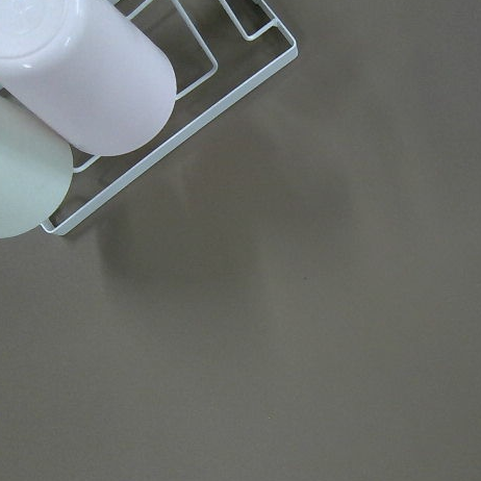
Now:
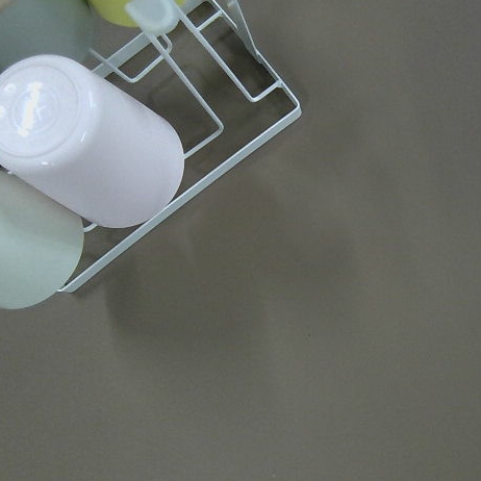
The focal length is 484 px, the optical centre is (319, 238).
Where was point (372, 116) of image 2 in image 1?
[370, 56]
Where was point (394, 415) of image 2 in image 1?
[390, 358]
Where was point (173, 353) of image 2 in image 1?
[166, 296]
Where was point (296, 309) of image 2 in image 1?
[291, 252]
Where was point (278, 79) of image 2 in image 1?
[274, 17]
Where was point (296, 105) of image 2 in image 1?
[292, 44]
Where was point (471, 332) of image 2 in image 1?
[469, 275]
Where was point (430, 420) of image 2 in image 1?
[427, 362]
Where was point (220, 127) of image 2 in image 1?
[214, 66]
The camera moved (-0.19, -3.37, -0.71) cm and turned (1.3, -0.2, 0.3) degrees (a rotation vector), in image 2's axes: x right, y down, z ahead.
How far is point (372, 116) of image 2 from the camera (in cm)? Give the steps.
Match in image 1: (370, 56)
Lens distortion: small
Without the rotation = (370, 56) rotated by (-1.3, 0.2, -0.3) degrees = (370, 68)
Disparity in y = 68 − 116 = -48 px
Pixels from centre = 68 − 238 = -170 px
Depth = (focal length × move down − pixels from centre × move ahead) ÷ disparity = (484 × (-3.37) − (-170) × (-0.71)) ÷ (-48) = (-1631.08 − 120.7) ÷ (-48) = -1751.78 ÷ (-48) = 36.5 cm
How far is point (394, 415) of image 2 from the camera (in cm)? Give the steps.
Match in image 1: (390, 358)
Lens distortion: small
Without the rotation = (390, 358) rotated by (-1.3, 0.2, -0.3) degrees = (393, 369)
Disparity in y = 369 − 415 = -46 px
Pixels from centre = 369 − 238 = 131 px
Depth = (focal length × move down − pixels from centre × move ahead) ÷ disparity = (484 × (-3.37) − 131 × (-0.71)) ÷ (-46) = (-1631.08 − (-93.01)) ÷ (-46) = -1538.07 ÷ (-46) = 33.4 cm
